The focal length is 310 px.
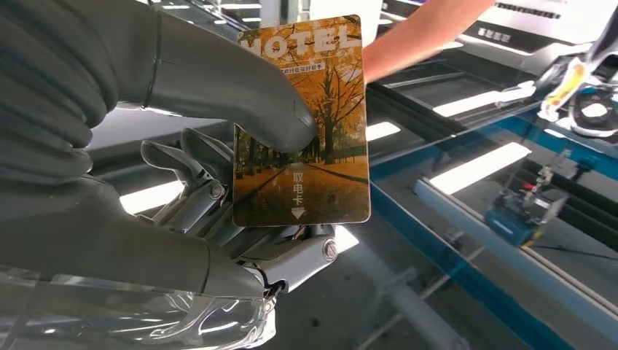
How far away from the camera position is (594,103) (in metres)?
1.508

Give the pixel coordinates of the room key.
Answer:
[331, 187]

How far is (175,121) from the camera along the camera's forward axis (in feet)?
10.485

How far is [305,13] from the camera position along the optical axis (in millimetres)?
2997
